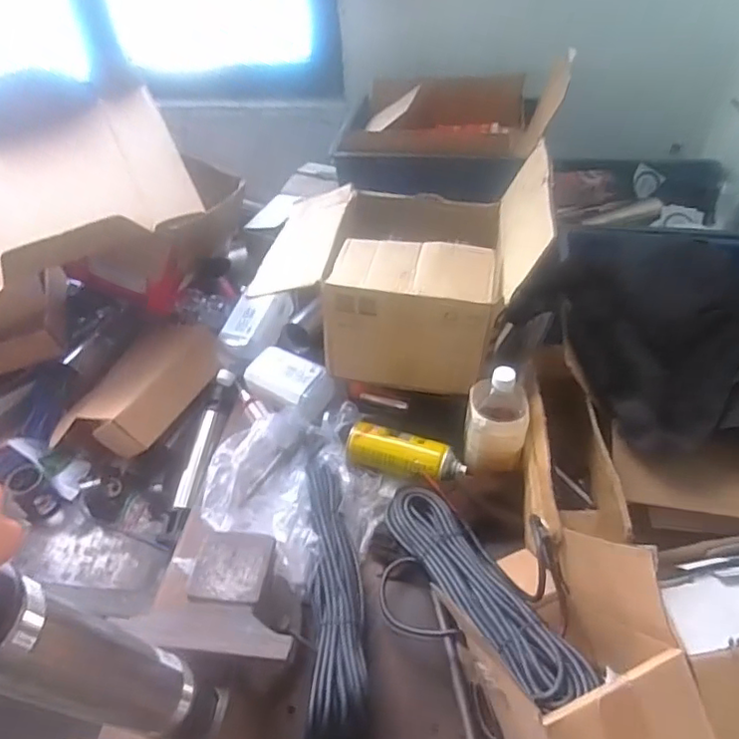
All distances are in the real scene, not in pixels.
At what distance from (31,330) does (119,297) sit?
0.212 meters

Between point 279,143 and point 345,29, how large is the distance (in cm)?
32.7

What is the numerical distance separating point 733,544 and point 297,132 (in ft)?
4.445

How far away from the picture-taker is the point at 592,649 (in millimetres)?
719

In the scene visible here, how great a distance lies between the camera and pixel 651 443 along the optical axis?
82.2cm

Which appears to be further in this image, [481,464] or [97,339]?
[97,339]

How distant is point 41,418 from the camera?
3.720 feet

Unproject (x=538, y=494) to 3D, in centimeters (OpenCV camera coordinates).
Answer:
(22.4, 16.6, 77.9)

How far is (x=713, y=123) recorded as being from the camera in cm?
144.2

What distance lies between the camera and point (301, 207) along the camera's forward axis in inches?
43.51

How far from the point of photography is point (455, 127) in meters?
1.245

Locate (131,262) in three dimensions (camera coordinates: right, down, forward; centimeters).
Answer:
(-52.1, -23.5, 128.6)

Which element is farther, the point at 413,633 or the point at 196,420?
the point at 196,420

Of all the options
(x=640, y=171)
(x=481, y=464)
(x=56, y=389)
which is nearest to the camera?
(x=481, y=464)

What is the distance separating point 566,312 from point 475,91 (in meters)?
0.608

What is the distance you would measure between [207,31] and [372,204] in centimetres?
82.4

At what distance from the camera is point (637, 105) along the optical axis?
1.406 meters

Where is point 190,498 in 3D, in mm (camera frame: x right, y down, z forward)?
(-307, 221, 1006)

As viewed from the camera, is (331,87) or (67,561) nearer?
(67,561)

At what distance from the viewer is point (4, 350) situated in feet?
3.752

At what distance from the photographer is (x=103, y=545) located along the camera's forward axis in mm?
1025

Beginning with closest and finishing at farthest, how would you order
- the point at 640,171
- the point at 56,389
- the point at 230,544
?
the point at 230,544 → the point at 56,389 → the point at 640,171

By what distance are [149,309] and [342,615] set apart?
776 mm
